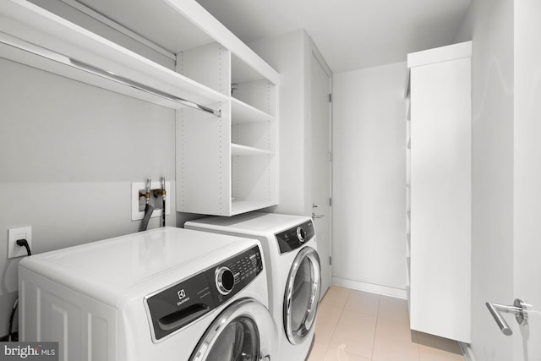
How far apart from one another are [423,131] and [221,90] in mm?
1438

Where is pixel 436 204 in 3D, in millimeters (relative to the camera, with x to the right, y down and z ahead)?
(1174, 167, 1736)

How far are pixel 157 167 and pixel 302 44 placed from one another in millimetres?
1508

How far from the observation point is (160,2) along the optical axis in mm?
1153

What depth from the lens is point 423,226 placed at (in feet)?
5.81

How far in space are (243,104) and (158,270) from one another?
1.19m

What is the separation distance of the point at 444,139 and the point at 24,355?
94.2 inches

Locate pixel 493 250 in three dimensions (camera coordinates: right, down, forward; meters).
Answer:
(1.13, 0.35, 1.24)

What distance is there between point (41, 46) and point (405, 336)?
2.89m

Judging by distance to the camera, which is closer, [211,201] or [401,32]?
[211,201]

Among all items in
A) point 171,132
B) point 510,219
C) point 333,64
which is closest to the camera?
point 510,219

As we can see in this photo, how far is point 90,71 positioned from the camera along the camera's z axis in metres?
0.87

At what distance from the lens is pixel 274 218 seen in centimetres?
180

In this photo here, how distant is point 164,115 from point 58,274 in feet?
3.66

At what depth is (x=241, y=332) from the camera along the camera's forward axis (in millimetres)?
1056

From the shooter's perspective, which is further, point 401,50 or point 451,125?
point 401,50

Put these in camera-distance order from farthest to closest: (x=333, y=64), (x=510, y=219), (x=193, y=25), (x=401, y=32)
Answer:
(x=333, y=64), (x=401, y=32), (x=193, y=25), (x=510, y=219)

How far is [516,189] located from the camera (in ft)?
3.28

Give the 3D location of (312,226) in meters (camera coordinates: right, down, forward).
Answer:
(0.31, 0.34, 1.79)

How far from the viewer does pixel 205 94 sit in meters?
1.43

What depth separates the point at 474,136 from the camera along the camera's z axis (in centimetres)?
158

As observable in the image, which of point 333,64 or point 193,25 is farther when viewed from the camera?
point 333,64

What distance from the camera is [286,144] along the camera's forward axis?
2.09 m
